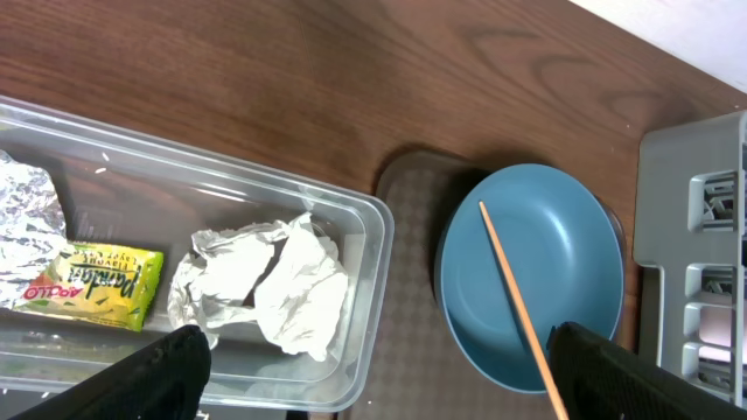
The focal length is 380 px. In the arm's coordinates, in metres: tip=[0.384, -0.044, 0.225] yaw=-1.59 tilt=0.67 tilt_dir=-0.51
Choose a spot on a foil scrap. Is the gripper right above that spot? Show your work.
Foil scrap: pixel (28, 222)
Where the gripper would land: (280, 287)
Gap right in the image ~ -0.163 m
Gap up in the image ~ 0.043 m
Image right, in the arm's axes = (cos(yaw), sin(yaw)) = (cos(-1.59), sin(-1.59)) = (-0.019, -1.000)
Image up, in the arm's axes = (-sin(yaw), cos(yaw)) = (1.000, -0.019)
Move = gap right * image right + gap up * image up = -0.163 * (-0.019, -1.000) + 0.043 * (1.000, -0.019) = (0.046, 0.162) m
Goal = tip + move = (0.384, -0.044) + (0.046, 0.162) = (0.430, 0.118) m
Distance to move = sqrt(0.046**2 + 0.162**2) = 0.168 m
Lined up (within 0.02 m)? 0.168 >= 0.02, so no
